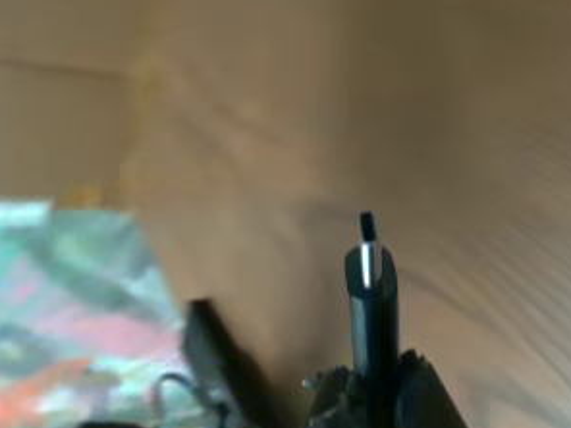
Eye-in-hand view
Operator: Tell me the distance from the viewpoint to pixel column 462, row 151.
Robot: 13.2 inches
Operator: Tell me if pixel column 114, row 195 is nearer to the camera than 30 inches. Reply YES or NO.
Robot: NO
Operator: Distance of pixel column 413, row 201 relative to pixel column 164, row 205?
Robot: 18.9 inches
